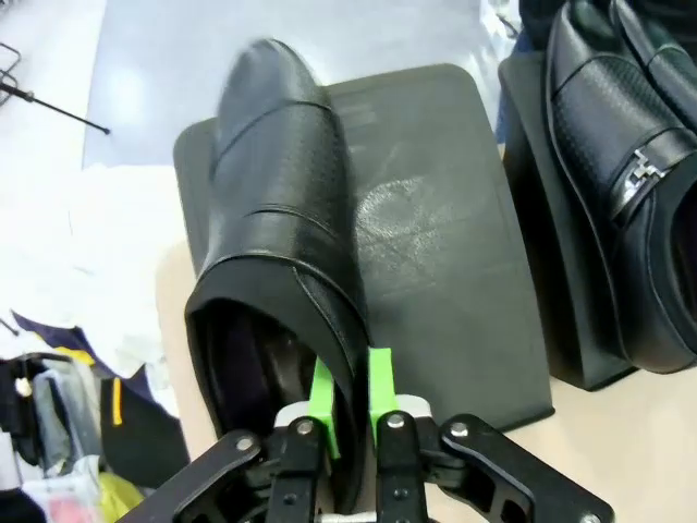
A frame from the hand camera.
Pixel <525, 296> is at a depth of 239 millimeters.
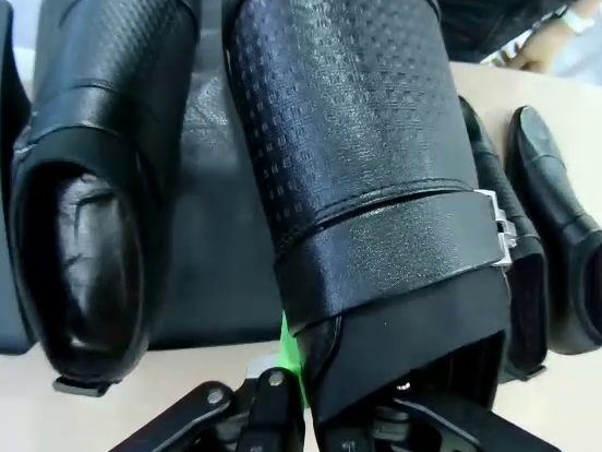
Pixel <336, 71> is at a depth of 97 millimeters.
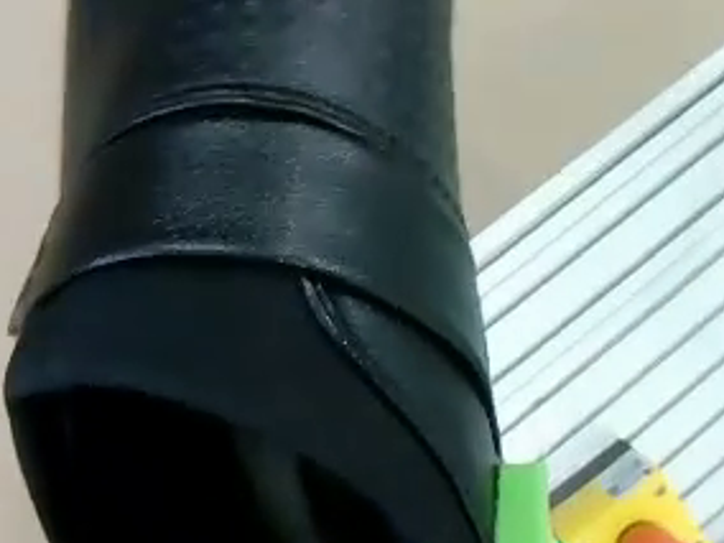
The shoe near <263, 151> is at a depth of 132 millimeters.
